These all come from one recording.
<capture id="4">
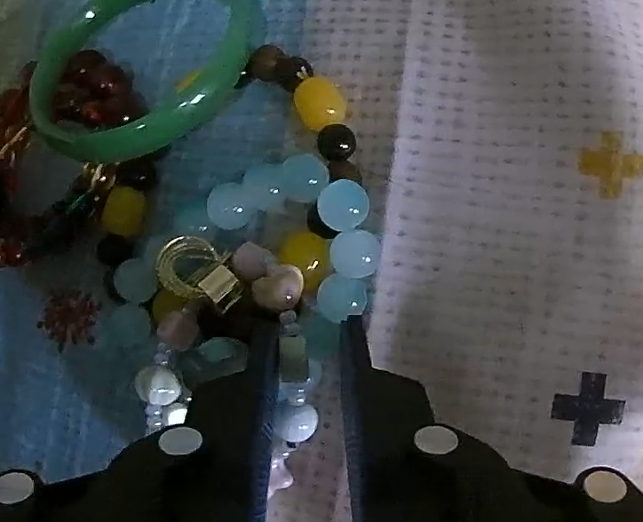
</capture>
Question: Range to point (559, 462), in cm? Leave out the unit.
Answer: 10.9

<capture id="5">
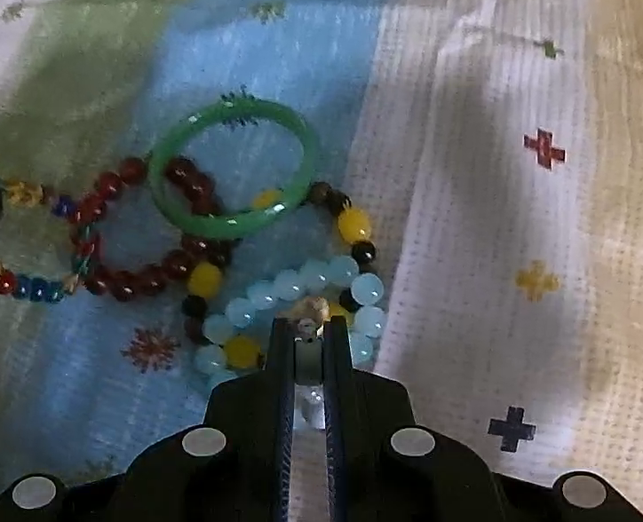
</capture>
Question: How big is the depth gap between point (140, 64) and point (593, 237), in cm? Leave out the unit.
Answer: 6.2

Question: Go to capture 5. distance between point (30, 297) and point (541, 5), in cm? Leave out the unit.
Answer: 28.3

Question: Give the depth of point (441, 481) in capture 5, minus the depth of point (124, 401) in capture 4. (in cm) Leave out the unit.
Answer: -6.6

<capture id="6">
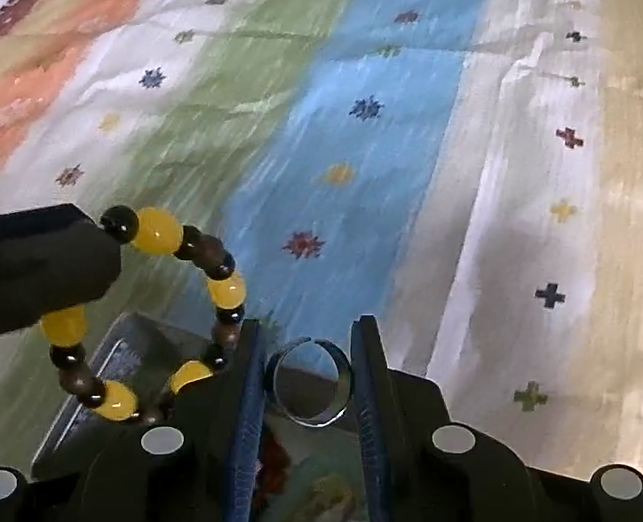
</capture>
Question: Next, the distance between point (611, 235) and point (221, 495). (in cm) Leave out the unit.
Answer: 27.9

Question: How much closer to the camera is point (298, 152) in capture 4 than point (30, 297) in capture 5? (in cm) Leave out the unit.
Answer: 7.9

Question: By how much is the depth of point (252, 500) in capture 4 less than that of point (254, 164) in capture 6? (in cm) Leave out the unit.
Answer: 28.2

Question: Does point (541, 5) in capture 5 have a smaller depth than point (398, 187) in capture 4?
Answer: no

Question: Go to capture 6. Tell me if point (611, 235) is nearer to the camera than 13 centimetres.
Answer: no

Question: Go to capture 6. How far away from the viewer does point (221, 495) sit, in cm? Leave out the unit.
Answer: 7.4

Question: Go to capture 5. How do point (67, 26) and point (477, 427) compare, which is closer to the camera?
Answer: point (477, 427)

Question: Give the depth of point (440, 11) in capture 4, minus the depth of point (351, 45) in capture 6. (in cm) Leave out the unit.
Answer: -27.2

